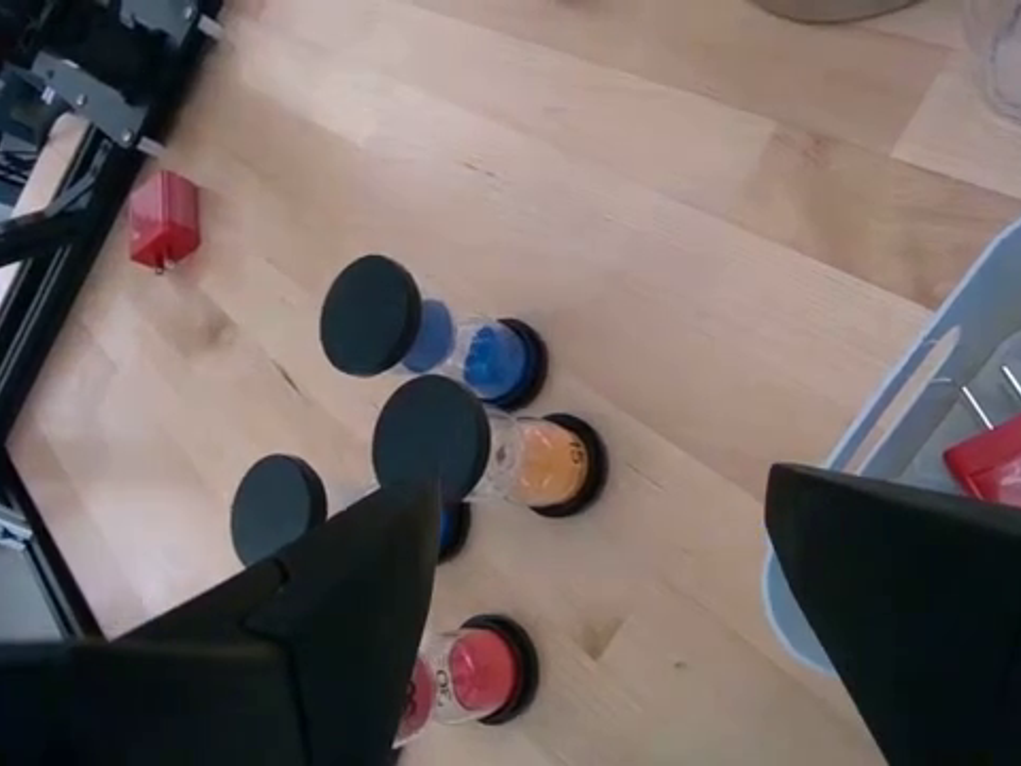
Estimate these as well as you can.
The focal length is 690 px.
Compared with 2 centimetres, is the red block located at (x=164, y=215) wider? (yes/no) Yes
Which side is the red block located at (x=164, y=215) on compared to the orange-sand timer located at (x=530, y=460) in the image, right or left? Left
With respect to the camera, is the red block located at (x=164, y=215) moved farther or closer when it's brought to the orange-sand timer? Closer
Where is the red block located at (x=164, y=215) vertically in the frame compared to the orange-sand timer, up or down? Up
